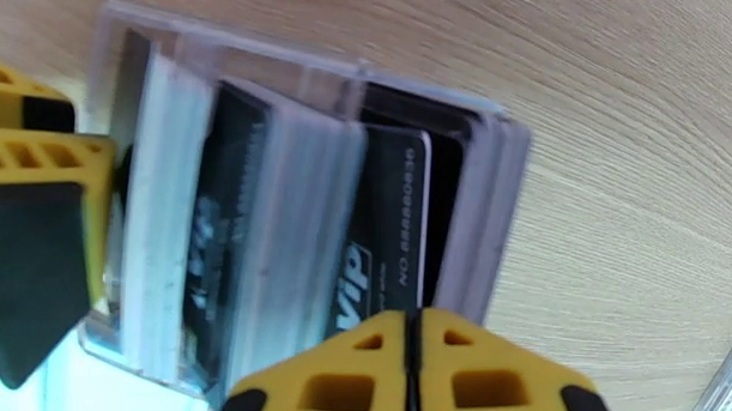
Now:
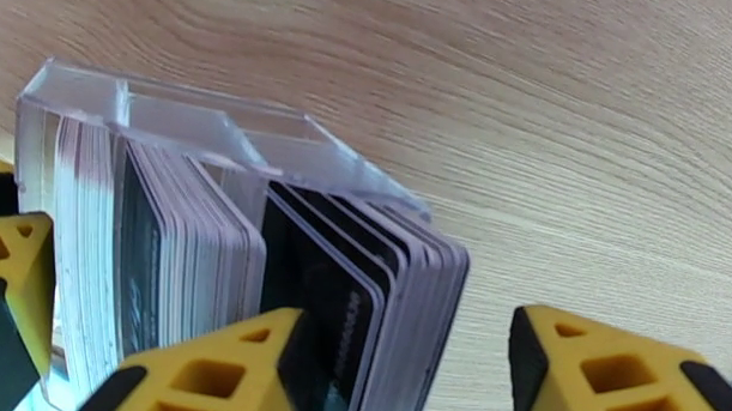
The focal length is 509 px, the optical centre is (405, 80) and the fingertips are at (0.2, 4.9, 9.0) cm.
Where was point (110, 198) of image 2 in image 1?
[202, 102]
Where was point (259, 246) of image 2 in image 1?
[358, 132]
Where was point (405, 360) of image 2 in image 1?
[479, 235]
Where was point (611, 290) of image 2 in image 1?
[621, 246]
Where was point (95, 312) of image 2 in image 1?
[166, 228]
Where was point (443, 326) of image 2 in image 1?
[509, 208]
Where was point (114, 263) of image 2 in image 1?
[195, 174]
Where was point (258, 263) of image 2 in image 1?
[356, 147]
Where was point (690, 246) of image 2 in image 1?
[689, 210]
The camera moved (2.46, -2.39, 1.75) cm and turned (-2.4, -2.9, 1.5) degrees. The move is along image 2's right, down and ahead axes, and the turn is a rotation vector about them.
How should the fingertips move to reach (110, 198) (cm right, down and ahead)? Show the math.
Same point in image 1: (202, 102)
Lens distortion: too large to triangulate
Depth ≈ 9.1 cm
Right of the camera ≈ -6.3 cm
Down from the camera ≈ 2.5 cm
From the fingertips = (right, down, depth) − fingertips = (-6.3, 2.5, 9.1) − (0.2, 4.9, 9.0) = (-6.5, -2.4, 0.1) cm
If I closed now, would that point be between the fingertips? no
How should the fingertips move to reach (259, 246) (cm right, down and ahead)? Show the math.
Same point in image 1: (358, 132)
Lens distortion: too large to triangulate
Depth ≈ 9.0 cm
Right of the camera ≈ -2.8 cm
Down from the camera ≈ 3.2 cm
From the fingertips = (right, down, depth) − fingertips = (-2.8, 3.2, 9.0) − (0.2, 4.9, 9.0) = (-3.0, -1.7, 0.0) cm
If I closed now, would that point be between the fingertips? maybe
